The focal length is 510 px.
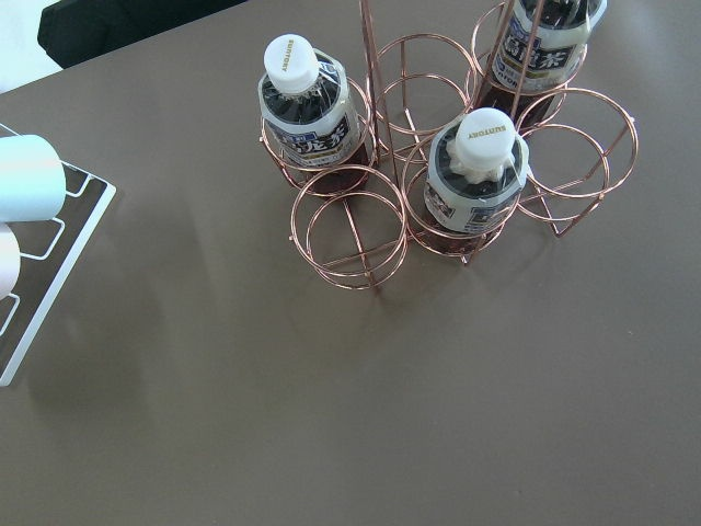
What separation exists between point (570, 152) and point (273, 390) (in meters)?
0.364

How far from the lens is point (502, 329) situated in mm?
464

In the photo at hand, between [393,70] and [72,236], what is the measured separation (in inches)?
14.90

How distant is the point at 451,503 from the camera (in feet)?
1.437

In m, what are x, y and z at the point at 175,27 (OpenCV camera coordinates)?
(-0.200, -0.271, 0.579)

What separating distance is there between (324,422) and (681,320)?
1.081ft

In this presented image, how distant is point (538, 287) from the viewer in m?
0.468

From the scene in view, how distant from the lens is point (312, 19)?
0.560 metres

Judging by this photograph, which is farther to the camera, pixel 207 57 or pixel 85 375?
pixel 207 57

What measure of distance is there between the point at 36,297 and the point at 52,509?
0.678 feet

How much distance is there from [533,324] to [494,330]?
0.116 feet

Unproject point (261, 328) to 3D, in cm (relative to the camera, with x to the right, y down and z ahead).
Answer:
(-8.7, 6.0, 49.3)

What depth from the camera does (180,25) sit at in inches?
24.15

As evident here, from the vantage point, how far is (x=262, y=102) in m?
0.340

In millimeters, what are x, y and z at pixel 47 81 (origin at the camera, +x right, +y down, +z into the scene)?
(-350, -213, 586)

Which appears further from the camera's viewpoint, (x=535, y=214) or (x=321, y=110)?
(x=535, y=214)

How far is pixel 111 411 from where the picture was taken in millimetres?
494

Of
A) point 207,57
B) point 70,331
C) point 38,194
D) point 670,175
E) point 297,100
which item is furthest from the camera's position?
point 207,57

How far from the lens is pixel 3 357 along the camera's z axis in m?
0.514

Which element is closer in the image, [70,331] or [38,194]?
[38,194]

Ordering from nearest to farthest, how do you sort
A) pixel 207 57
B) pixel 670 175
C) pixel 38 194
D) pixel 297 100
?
pixel 297 100 < pixel 38 194 < pixel 670 175 < pixel 207 57

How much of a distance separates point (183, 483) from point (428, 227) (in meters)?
0.327

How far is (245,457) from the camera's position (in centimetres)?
46.8
